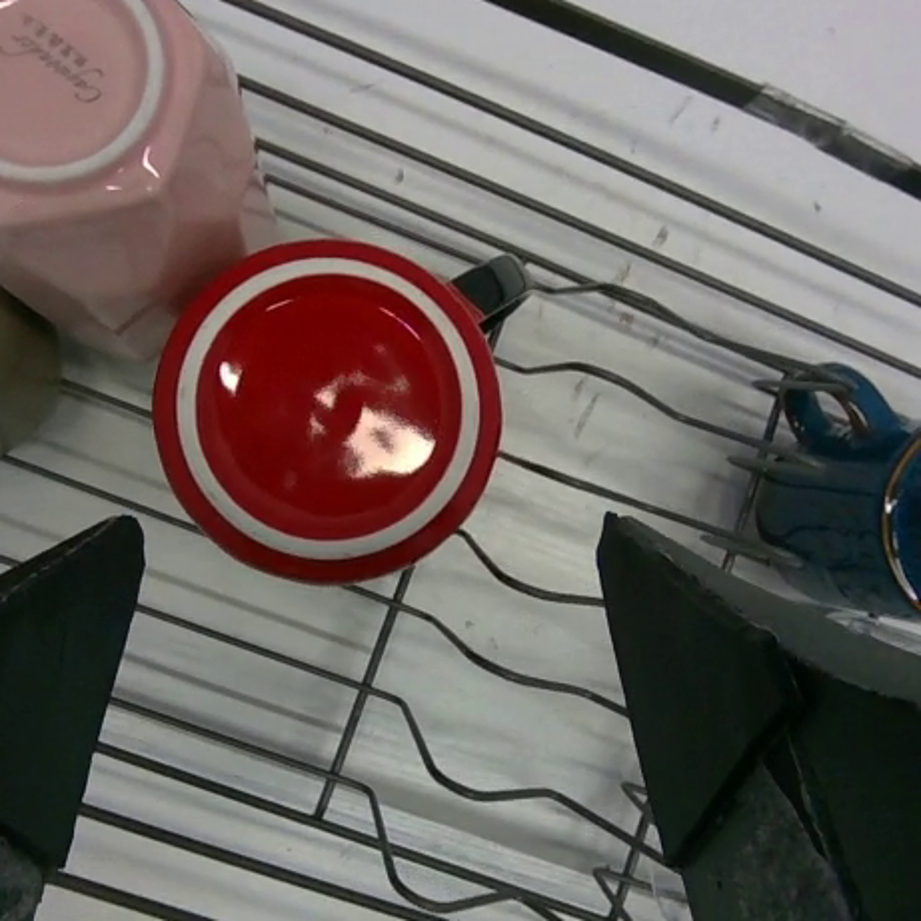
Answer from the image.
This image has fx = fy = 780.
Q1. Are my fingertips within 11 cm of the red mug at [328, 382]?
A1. yes

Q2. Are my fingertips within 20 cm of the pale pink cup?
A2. yes

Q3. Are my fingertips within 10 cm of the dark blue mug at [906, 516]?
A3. no

